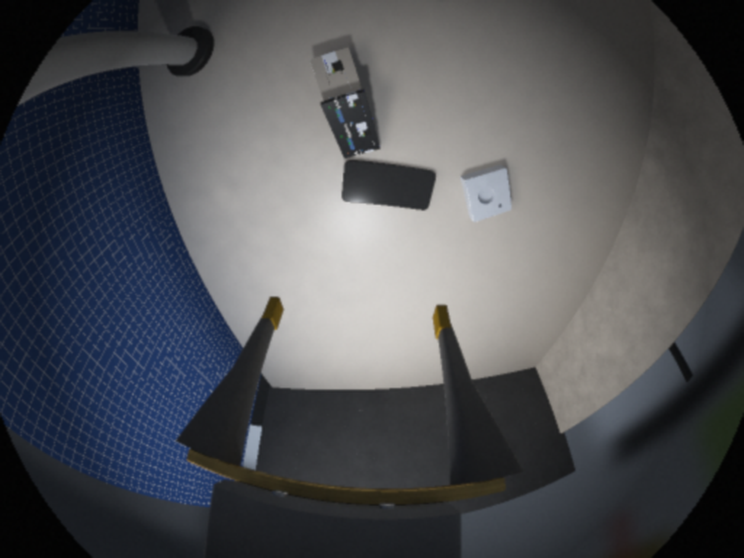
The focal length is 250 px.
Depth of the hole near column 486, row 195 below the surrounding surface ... 0.010 m
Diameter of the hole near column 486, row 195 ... 0.032 m
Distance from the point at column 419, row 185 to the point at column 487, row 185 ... 0.115 m
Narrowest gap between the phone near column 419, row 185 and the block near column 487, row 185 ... 0.044 m
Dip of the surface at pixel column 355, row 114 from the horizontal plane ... 29 degrees
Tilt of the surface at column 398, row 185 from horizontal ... 0 degrees
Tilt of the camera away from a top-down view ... 40 degrees
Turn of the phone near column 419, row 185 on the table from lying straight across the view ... 7 degrees
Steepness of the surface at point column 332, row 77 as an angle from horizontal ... 0 degrees
